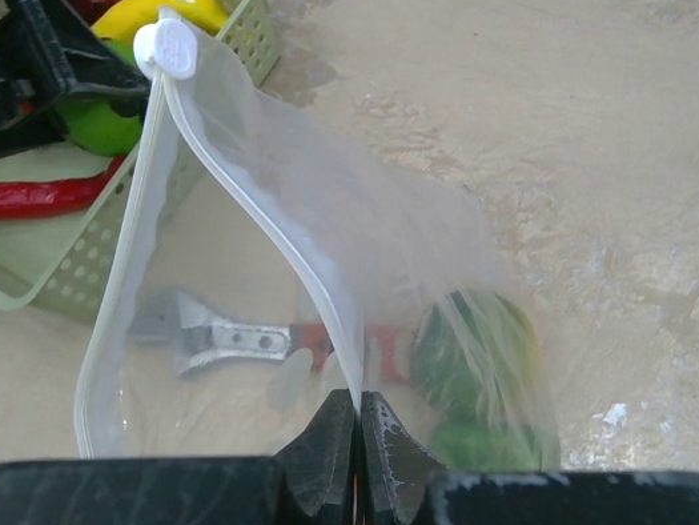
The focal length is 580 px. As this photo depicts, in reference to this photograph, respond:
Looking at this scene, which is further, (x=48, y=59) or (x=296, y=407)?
(x=296, y=407)

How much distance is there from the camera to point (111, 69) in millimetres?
366

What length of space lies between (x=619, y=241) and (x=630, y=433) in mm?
127

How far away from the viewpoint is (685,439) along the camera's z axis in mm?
344

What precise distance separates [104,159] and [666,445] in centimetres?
46.3

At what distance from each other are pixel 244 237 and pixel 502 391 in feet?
0.702

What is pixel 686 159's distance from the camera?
40.2 centimetres

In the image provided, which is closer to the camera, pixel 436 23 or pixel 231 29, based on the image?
pixel 231 29

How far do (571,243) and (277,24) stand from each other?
1.022ft

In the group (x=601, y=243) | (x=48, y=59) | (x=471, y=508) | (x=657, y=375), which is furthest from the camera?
(x=601, y=243)

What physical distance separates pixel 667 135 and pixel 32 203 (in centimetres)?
48.2

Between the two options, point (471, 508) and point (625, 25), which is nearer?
point (471, 508)

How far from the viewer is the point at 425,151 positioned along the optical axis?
440mm

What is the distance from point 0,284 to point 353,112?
0.911 feet

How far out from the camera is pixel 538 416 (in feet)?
1.173

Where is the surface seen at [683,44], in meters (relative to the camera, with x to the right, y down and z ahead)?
(0.257, -0.168, 0.433)

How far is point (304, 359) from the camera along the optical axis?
15.38 inches

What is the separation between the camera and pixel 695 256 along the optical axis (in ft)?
1.242

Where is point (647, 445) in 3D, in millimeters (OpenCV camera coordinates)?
(182, 112, 346)

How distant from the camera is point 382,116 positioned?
0.456 metres

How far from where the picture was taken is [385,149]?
445 mm

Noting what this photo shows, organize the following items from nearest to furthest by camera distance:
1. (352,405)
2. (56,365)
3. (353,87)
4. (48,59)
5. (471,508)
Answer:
(471,508)
(352,405)
(48,59)
(56,365)
(353,87)

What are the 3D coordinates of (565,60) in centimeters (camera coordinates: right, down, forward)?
(16.9, -15.8, 44.6)
